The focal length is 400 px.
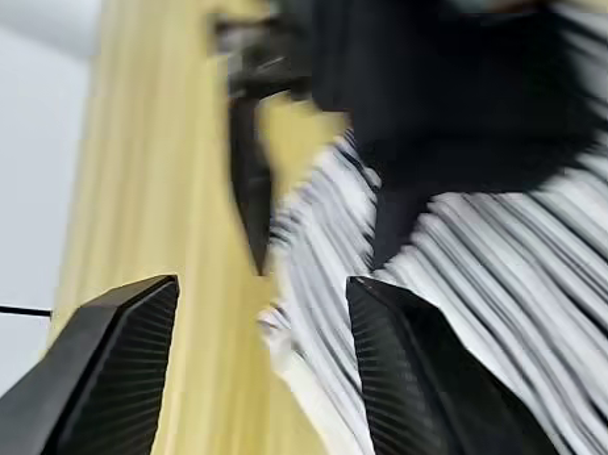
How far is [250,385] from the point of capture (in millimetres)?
275

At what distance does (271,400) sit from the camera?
256mm

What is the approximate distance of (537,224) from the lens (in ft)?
0.551

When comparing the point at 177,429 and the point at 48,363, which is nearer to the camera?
the point at 48,363

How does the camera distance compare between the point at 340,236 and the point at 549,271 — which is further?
the point at 340,236

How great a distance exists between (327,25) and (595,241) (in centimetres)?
12.2

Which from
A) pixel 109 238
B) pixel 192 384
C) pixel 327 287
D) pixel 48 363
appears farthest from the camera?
pixel 109 238

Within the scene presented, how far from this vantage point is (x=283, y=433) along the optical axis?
241 mm

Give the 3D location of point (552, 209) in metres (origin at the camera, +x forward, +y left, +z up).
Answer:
(0.165, -0.097, 0.006)

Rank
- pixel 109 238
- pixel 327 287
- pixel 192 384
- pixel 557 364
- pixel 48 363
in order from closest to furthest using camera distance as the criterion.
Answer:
1. pixel 48 363
2. pixel 557 364
3. pixel 327 287
4. pixel 192 384
5. pixel 109 238

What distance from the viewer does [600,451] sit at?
136mm

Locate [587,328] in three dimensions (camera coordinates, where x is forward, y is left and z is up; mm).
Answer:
(148, -101, -36)

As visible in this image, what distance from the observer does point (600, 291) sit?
14.8 centimetres

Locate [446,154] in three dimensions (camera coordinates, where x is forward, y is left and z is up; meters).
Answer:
(0.123, -0.042, 0.021)

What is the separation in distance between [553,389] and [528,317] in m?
0.028

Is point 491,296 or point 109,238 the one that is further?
point 109,238

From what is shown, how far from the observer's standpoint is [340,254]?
0.244m

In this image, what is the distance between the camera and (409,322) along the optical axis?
7.0cm

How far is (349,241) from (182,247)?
0.223 meters

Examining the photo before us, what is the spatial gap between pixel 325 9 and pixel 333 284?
0.150 metres

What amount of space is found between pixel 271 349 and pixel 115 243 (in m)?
0.391

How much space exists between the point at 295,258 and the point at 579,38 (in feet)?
0.585

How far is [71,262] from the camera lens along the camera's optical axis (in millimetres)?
735
